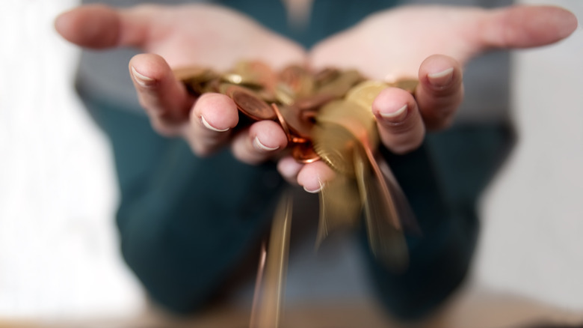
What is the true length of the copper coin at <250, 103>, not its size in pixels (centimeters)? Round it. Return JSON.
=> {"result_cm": 2}
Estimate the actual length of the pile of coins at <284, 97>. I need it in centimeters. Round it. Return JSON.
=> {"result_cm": 10}
